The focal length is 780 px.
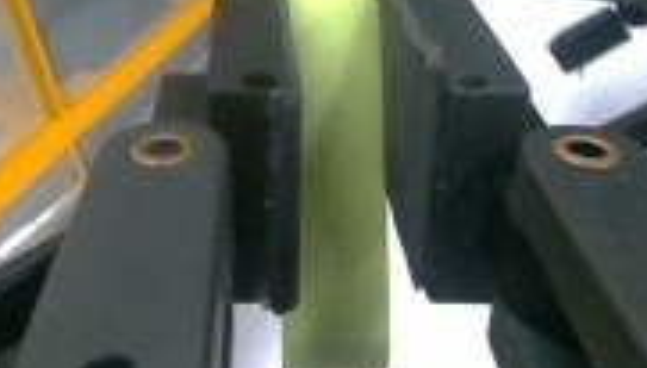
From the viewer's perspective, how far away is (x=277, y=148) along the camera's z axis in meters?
0.085

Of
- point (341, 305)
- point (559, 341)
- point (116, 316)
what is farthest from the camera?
point (341, 305)

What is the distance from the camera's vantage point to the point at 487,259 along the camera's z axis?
9.3cm

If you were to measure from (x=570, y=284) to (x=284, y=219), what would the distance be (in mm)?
32

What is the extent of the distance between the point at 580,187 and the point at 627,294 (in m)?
0.015

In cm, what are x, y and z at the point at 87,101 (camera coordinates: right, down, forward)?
(-9.8, -3.4, 31.4)

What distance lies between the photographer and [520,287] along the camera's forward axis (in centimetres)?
8.3

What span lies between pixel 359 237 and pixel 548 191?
3.4 centimetres

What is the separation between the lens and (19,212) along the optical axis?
294 millimetres

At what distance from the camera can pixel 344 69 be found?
106mm

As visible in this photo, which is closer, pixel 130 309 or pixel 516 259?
pixel 130 309

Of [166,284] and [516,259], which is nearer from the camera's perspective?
[166,284]

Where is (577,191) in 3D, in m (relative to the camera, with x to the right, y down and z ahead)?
(0.024, 0.001, 0.075)

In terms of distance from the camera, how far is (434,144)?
0.088 metres

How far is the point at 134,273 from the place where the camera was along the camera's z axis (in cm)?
6.3

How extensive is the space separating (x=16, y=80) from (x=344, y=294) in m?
0.218

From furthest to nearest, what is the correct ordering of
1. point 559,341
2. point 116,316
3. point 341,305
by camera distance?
point 341,305 > point 559,341 > point 116,316

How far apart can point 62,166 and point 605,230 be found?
273 mm

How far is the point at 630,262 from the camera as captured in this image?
67 millimetres

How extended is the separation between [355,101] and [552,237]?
0.039 metres

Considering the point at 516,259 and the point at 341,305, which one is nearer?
the point at 516,259

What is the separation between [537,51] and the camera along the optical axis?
522 millimetres

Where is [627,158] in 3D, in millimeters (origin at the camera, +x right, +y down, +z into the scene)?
(31, -3, 81)
